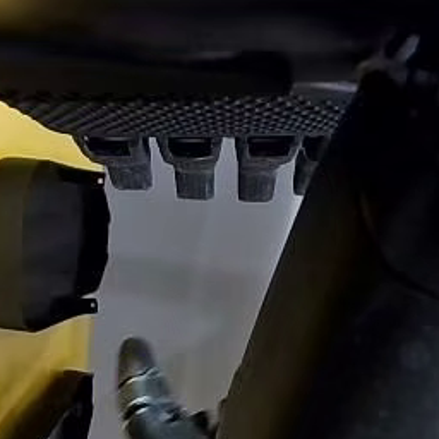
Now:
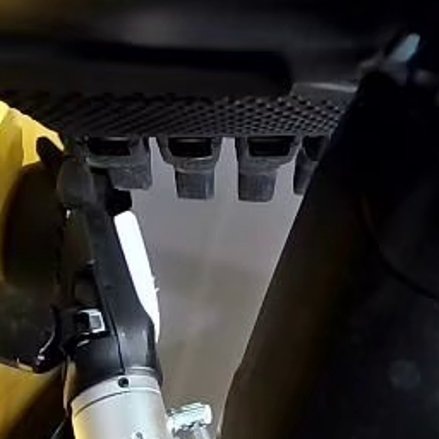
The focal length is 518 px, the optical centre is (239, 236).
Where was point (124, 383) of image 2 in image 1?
moved
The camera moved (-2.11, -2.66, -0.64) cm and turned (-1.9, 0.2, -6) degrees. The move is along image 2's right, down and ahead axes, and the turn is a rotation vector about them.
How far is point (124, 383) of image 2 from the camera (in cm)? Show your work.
In image 1: it moved, so can't triangulate
Estimated depth: about 28.2 cm
